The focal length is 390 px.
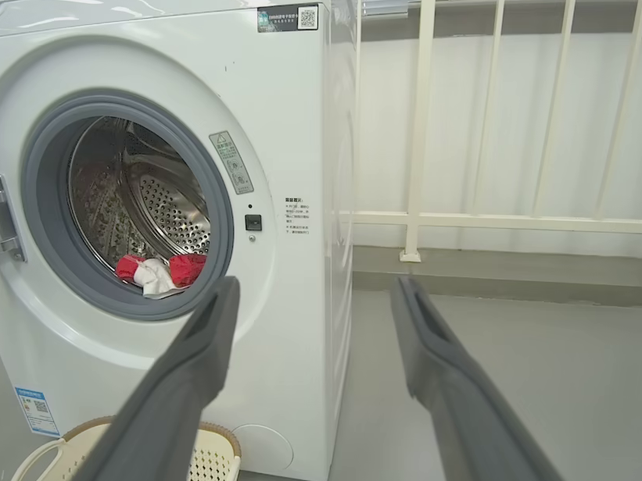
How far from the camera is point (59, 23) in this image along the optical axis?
0.426 metres

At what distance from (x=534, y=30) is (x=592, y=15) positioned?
158mm

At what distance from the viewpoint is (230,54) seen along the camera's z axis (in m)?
0.409

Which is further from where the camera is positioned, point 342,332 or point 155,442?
point 342,332

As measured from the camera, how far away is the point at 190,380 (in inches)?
2.87

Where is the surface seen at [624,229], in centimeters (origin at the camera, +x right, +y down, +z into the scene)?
(93.6, -3.5, 120.0)

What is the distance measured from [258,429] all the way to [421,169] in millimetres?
896

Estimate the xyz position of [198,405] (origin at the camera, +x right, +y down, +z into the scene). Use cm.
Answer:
(-2.4, 3.3, 7.5)

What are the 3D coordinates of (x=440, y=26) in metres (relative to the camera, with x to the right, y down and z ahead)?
(0.358, -0.645, 1.126)

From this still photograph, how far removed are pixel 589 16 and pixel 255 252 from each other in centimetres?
121.3

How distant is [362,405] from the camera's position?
0.801 metres

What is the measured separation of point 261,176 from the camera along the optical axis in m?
0.466

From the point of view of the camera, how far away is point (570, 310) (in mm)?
1130

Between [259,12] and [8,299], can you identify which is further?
[8,299]

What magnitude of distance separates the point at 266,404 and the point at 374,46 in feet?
3.446

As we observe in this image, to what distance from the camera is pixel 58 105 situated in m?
0.478

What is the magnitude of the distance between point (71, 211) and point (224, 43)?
40.6 centimetres

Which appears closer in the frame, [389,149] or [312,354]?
[312,354]

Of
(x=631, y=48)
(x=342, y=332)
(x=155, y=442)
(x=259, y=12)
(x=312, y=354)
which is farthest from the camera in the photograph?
(x=631, y=48)

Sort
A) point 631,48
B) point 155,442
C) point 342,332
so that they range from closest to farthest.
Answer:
point 155,442 → point 342,332 → point 631,48

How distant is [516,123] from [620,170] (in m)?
0.360

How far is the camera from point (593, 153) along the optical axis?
1.193 m

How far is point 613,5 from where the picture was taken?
1049mm
